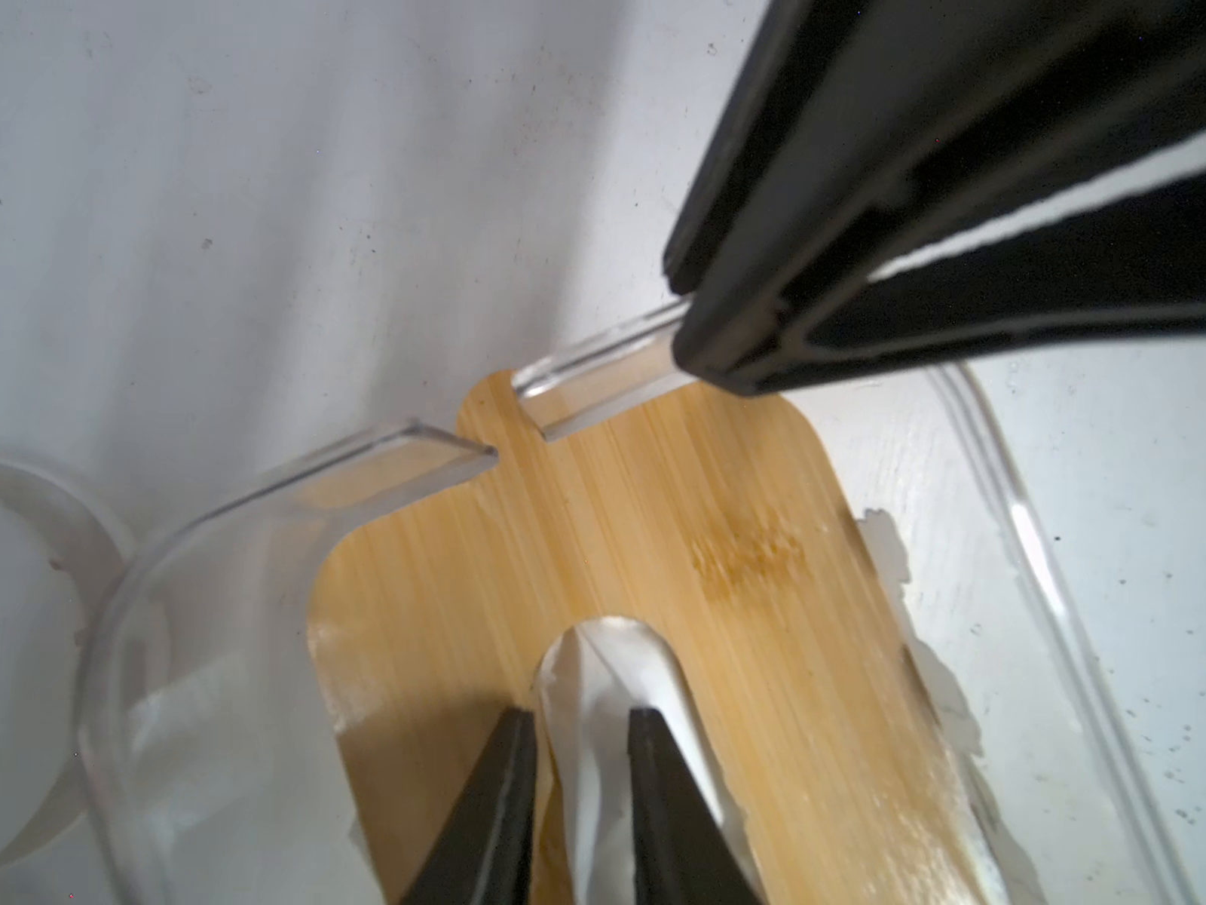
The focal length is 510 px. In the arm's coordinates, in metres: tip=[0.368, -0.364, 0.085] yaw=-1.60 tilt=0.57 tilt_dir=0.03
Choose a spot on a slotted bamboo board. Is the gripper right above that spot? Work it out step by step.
Slotted bamboo board: pixel (677, 519)
Going straight down, the gripper lands at: (586, 729)
Gap right in the picture: about 0.018 m
Gap up in the picture: about 0.037 m
Picture right, in the arm's axes = (cos(yaw), sin(yaw)) = (cos(-1.60), sin(-1.60)) = (-0.029, -1.000)
Picture up, in the arm's axes = (-sin(yaw), cos(yaw)) = (1.000, -0.029)
Move = gap right * picture right + gap up * picture up = 0.018 * (-0.029, -1.000) + 0.037 * (1.000, -0.029) = (0.036, -0.019) m
New position = tip + move = (0.368, -0.364) + (0.036, -0.019) = (0.404, -0.383) m
Distance to move = sqrt(0.036^2 + (-0.019)^2) = 0.041 m
Lined up (within 0.02 m)? 0.041 >= 0.02, so no
